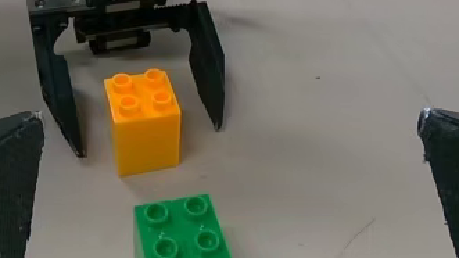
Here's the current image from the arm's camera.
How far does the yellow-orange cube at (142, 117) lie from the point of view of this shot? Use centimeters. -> About 25.8 centimeters
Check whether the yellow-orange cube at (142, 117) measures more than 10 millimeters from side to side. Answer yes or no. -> Yes
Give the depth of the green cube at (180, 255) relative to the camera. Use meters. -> About 0.206 meters
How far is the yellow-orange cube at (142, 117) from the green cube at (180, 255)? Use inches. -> About 2.9 inches
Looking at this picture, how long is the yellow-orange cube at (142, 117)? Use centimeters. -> About 4.9 centimeters
